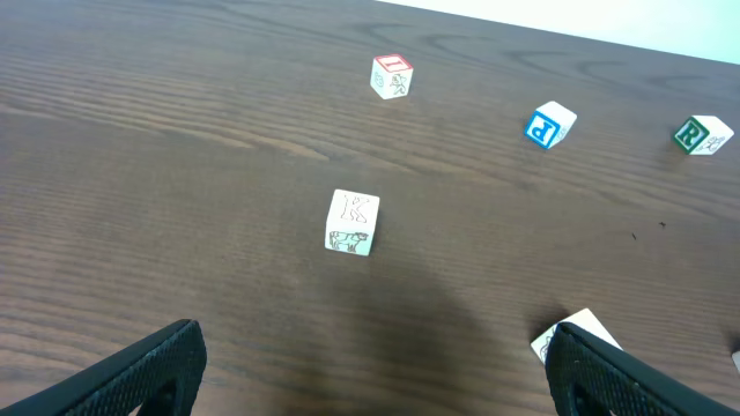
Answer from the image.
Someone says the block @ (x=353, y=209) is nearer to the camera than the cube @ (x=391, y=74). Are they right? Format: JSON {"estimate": "yes"}
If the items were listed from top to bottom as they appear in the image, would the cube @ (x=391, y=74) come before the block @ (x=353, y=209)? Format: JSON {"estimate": "yes"}
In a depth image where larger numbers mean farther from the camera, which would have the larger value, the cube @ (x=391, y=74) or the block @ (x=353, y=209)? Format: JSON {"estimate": "the cube"}
